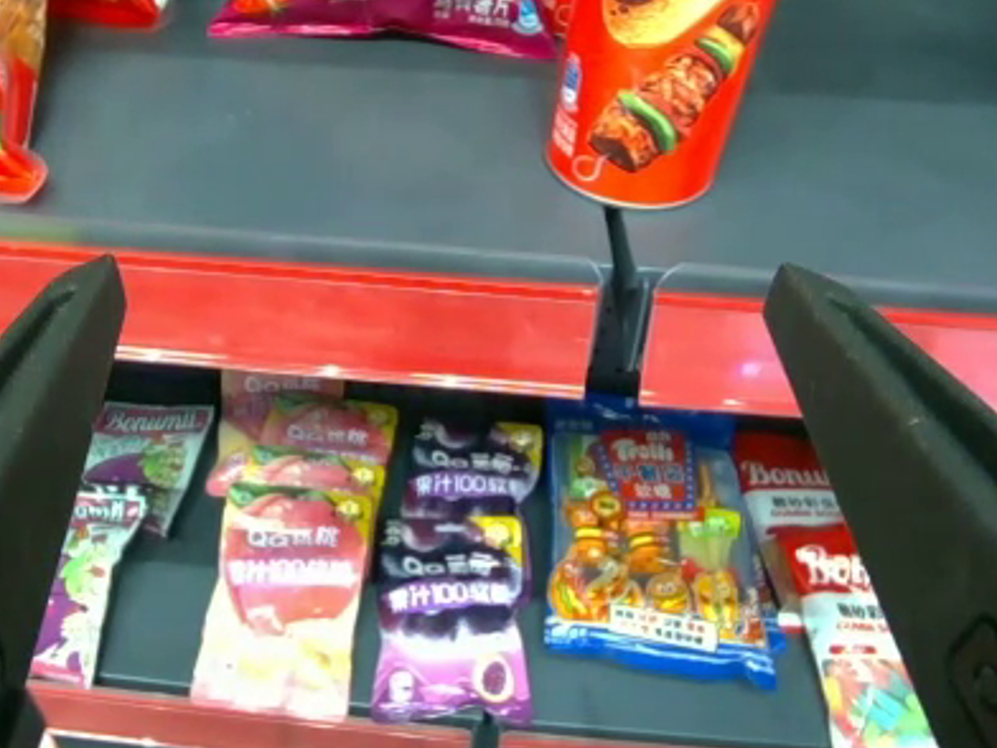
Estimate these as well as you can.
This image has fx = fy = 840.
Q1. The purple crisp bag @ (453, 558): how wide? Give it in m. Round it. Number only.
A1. 0.10

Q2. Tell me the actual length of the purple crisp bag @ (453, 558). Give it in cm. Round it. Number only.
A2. 14

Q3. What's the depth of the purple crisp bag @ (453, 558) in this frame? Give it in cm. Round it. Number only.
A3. 65

